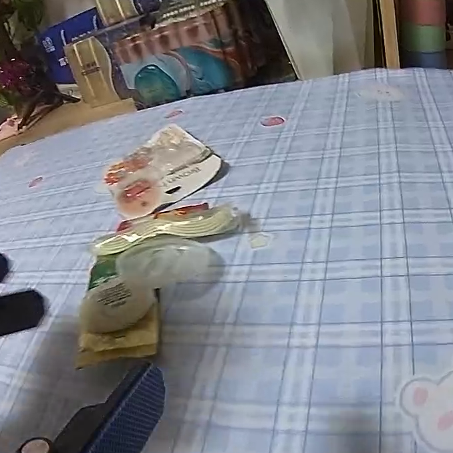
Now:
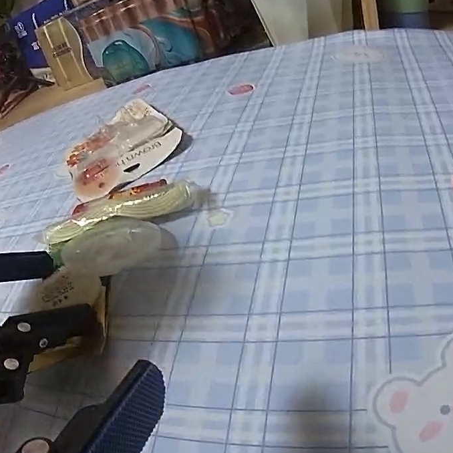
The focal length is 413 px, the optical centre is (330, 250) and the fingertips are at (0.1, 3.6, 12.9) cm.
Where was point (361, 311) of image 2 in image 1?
[388, 323]
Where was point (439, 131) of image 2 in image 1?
out of view
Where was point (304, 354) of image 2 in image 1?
[340, 358]
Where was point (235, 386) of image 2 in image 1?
[280, 383]
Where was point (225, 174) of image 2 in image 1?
[263, 201]
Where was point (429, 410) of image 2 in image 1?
[446, 404]
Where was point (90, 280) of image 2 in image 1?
[144, 291]
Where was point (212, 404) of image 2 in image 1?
[260, 398]
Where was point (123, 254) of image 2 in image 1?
[174, 269]
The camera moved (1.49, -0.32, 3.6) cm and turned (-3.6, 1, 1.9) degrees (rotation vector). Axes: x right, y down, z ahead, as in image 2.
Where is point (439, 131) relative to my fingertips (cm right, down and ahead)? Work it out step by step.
Same point in image 1: out of view, so can't triangulate
Depth ≈ 29.0 cm
Right of the camera ≈ 8.1 cm
Down from the camera ≈ -8.8 cm
From the fingertips = (right, down, depth) - fingertips = (8.1, -8.8, 29.0) - (0.1, 3.6, 12.9) = (8.0, -12.4, 16.1) cm
If I closed now, would that point be between the fingertips? no
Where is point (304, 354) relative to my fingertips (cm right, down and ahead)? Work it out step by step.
Same point in image 1: (340, 358)
Lens distortion: small
With the camera's turn undone = (340, 358) rotated by (3.6, -1, -1.9) degrees = (336, 330)
Shift in x = 336 - 304 = 32 px
Pixels from centre = 336 - 330 = 6 px
Depth = (focal length * move right - pixels from centre * move ahead) / shift = (413 * 1.49 - 6 * 3.6) / 32 = (615.37 - 21.6) / 32 = 593.77 / 32 = 18.6 cm
Right of the camera = (x - centre x) * depth / focal length = (304 - 330) * 18.6 / 413 = -1.2 cm
Down from the camera = (y - centre y) * depth / focal length = (354 - 250) * 18.6 / 413 = 4.7 cm
From the fingertips = (right, down, depth) - fingertips = (-1.2, 4.7, 18.6) - (0.1, 3.6, 12.9) = (-1.3, 1.1, 5.7) cm
If I closed now, would that point be between the fingertips? no
